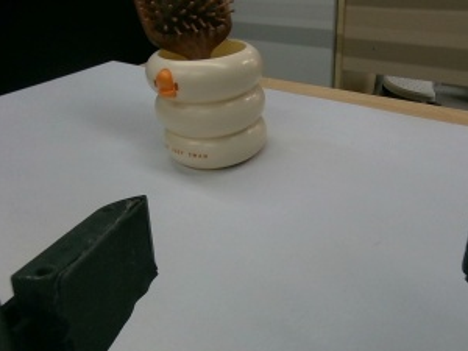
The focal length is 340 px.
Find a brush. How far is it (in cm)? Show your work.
Location: (186, 27)
Opposite edges: (144, 29), (230, 29)
Size in pixels = 230 - 144 = 86 px
Actual size ≈ 7.4 cm
Distance from the camera = focal length · actual size / size in pixels = 340 · 7.4 / 86 = 29.3 cm
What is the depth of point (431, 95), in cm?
180.6
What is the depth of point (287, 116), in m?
0.416
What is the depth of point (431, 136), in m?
0.358
